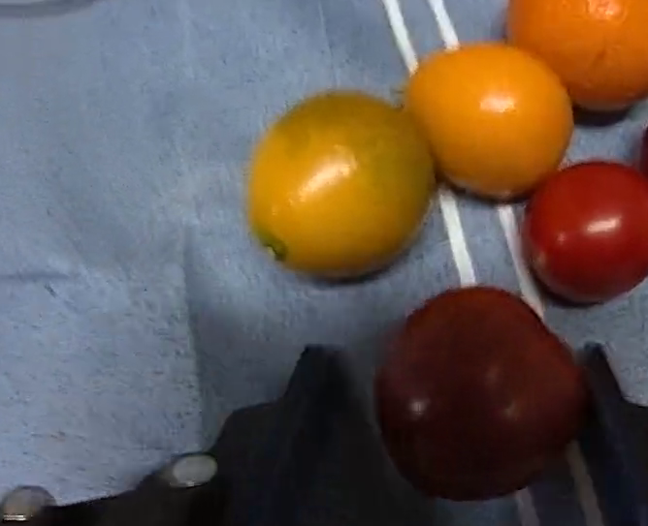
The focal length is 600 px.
| the dark red plum at (478, 389)/pixel (114, 27) farther from lens | pixel (114, 27) |
| further back: pixel (317, 256) or pixel (238, 450) | pixel (317, 256) |
| farther-by pixel (357, 3) vs pixel (643, 343) (mm) | 39 |
